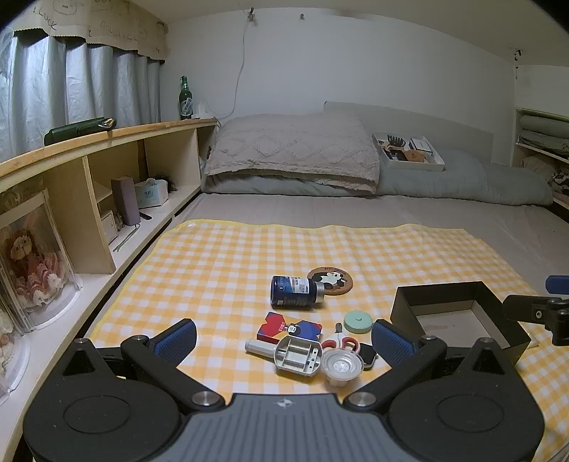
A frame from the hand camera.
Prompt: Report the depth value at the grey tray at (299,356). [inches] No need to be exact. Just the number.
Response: 13

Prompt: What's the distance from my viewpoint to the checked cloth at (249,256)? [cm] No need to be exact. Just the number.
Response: 63

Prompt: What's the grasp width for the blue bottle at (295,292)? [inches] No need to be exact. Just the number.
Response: 2

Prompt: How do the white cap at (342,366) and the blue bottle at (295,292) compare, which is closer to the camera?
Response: white cap

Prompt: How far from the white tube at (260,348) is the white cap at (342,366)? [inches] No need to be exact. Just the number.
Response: 5

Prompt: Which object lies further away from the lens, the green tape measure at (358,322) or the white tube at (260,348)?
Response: green tape measure

